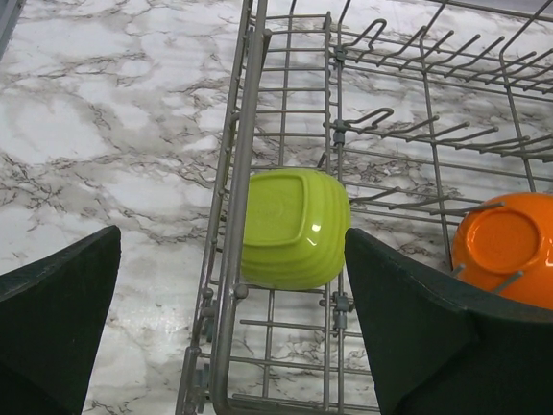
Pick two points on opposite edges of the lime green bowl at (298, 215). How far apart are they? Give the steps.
Actual size ~ 9.3 cm
Edge pixels: (290, 289), (303, 170)
Apparent size = sqrt((303 - 290)**2 + (289 - 170)**2) = 120 px
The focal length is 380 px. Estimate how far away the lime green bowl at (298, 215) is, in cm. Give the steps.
Distance = focal length * actual size / apparent size = 380 * 9.3 / 120 = 29.5 cm
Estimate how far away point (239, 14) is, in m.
0.522
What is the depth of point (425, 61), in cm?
52.9
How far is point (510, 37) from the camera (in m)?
0.569
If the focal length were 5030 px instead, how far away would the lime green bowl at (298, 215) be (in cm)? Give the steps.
Distance = focal length * actual size / apparent size = 5030 * 9.3 / 120 = 389.8 cm
